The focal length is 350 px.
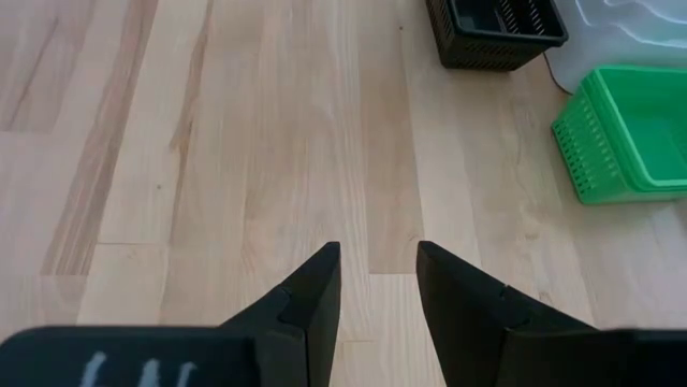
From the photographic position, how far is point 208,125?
10.67 inches

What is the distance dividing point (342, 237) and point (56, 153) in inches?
8.20

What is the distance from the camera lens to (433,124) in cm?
31.4

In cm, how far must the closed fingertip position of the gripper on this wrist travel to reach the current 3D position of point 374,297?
14.6

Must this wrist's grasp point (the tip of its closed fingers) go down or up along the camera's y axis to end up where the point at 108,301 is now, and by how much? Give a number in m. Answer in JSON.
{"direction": "down", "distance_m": 0.046}

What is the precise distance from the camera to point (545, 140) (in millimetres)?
335

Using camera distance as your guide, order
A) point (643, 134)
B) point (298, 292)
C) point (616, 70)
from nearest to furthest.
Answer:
point (298, 292) → point (616, 70) → point (643, 134)

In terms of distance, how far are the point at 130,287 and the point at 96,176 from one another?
0.083 metres

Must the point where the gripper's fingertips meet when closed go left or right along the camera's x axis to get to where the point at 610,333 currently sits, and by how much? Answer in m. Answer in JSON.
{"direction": "right", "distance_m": 0.019}

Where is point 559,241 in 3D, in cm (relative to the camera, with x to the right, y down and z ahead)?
(18.2, 3.8, 29.4)

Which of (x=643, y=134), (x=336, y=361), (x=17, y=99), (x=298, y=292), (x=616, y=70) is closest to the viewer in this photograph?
(x=298, y=292)

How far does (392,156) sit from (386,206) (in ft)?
0.151

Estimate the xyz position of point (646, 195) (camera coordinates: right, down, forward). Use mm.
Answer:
(241, -1, 275)

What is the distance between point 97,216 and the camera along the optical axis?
0.754 feet

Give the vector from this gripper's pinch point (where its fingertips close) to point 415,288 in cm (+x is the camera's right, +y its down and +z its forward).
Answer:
(4.1, 4.8, 14.4)

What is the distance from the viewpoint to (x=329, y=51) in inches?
12.72

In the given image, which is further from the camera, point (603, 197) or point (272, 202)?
point (603, 197)

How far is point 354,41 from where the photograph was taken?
0.334m

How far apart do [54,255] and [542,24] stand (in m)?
0.437

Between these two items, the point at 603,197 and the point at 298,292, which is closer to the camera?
the point at 298,292

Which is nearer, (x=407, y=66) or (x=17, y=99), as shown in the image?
(x=17, y=99)

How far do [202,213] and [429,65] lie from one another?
0.823 ft

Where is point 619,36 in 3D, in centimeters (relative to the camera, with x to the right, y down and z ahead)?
(23.6, -13.7, 29.7)

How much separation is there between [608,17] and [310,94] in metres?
0.272

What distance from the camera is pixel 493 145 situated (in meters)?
0.319

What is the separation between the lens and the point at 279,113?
287 mm

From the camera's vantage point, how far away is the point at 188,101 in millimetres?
275
